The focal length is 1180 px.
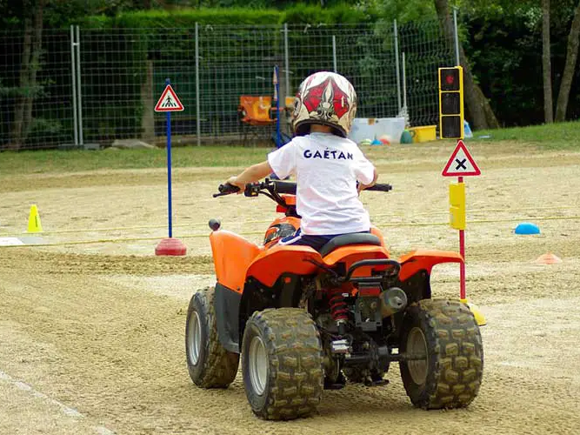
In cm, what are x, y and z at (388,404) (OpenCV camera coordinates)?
(56, 108, 677)

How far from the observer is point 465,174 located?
9905 millimetres

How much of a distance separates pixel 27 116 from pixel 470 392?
2235 cm

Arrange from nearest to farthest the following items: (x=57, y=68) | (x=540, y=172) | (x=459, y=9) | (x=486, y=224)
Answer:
(x=486, y=224)
(x=540, y=172)
(x=57, y=68)
(x=459, y=9)

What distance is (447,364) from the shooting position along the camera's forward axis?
6.26 metres

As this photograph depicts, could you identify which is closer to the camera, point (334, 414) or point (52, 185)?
point (334, 414)

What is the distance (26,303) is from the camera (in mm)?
10315

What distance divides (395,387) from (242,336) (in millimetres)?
1054

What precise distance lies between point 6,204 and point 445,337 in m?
13.1

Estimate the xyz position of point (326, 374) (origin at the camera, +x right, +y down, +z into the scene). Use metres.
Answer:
(0.21, 0.88, 6.62)

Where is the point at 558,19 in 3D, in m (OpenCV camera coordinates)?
(7.87, -5.80, 34.55)

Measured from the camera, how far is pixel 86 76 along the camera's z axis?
1095 inches

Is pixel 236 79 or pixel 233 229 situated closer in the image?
pixel 233 229

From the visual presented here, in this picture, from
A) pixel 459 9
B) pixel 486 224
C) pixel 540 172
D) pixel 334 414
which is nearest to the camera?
pixel 334 414

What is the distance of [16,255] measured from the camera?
528 inches

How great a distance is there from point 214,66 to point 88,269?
55.8 feet

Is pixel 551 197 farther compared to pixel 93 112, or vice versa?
pixel 93 112

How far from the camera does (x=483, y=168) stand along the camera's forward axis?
20762mm

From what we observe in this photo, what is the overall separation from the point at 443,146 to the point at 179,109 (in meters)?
12.7

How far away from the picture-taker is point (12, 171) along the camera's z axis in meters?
22.8

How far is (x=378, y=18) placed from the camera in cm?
3237

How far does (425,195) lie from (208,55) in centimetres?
1266

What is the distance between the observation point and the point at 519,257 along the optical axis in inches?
497
